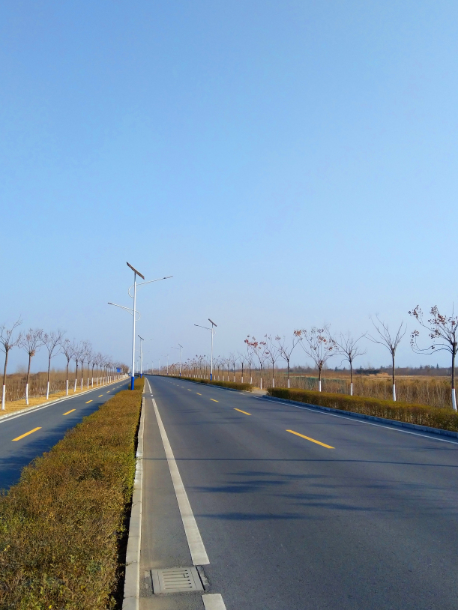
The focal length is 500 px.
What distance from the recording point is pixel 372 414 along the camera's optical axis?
20.0 metres

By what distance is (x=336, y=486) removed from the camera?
25.7 feet

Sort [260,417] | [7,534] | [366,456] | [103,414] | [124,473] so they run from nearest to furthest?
[7,534] < [124,473] < [366,456] < [103,414] < [260,417]

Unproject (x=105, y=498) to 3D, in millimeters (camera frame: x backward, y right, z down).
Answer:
(-5168, -1279, 2014)

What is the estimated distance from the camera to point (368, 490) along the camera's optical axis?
24.9 feet

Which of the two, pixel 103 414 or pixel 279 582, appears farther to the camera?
pixel 103 414

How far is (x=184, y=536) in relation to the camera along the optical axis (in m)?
5.77

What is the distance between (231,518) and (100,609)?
3.30 meters

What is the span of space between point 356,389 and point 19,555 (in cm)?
3136

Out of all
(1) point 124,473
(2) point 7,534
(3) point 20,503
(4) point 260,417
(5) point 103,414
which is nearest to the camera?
(2) point 7,534

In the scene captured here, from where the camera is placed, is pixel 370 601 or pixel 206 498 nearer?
pixel 370 601

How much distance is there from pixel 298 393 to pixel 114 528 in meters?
25.0

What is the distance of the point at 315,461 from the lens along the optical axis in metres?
9.89

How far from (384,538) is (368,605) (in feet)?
5.48

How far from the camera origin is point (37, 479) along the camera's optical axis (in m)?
5.85

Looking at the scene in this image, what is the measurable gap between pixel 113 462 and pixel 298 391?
925 inches

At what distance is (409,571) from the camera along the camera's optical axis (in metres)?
4.65

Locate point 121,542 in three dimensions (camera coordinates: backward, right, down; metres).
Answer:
(-5.37, -1.16, 2.57)

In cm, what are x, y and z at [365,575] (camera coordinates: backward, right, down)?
(-456, 124, 247)

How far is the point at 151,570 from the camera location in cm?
482

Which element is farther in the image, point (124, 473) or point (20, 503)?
point (124, 473)

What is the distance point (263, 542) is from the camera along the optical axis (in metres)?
5.46

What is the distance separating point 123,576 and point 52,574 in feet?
4.17
